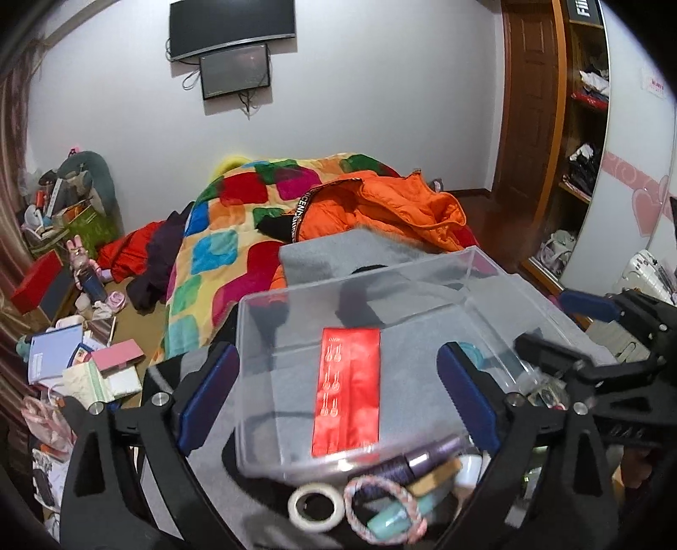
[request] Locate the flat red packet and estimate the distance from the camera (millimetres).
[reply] 347,389, 210 millimeters
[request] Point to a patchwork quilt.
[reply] 237,236
